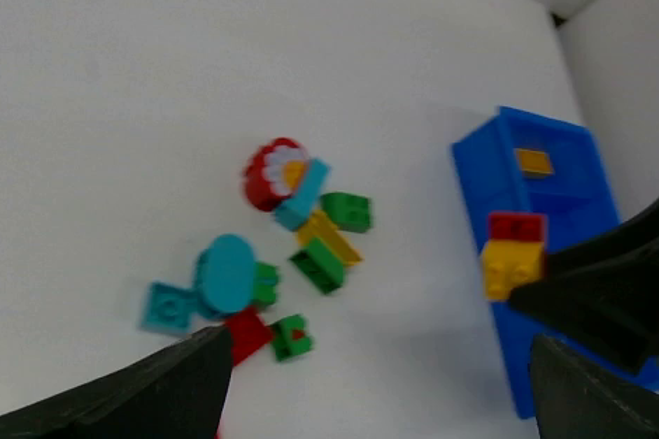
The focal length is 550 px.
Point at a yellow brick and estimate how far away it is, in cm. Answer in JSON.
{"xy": [319, 227], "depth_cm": 47.9}
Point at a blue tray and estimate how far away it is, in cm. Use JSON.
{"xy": [574, 196], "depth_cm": 70.6}
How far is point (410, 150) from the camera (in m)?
0.62
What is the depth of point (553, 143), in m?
0.72
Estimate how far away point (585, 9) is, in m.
0.95
